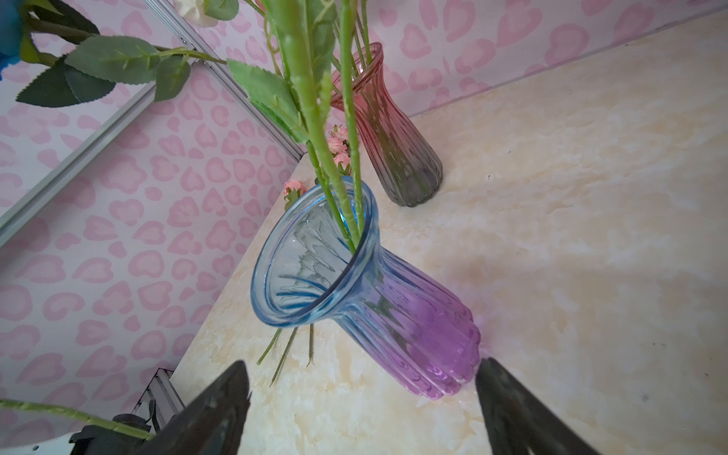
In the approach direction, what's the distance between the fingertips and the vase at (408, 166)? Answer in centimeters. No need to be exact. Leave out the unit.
32
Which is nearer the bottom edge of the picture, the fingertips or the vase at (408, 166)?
the fingertips
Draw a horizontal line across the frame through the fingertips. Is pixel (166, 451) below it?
yes
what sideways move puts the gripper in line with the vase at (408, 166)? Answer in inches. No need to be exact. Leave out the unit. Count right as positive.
+3
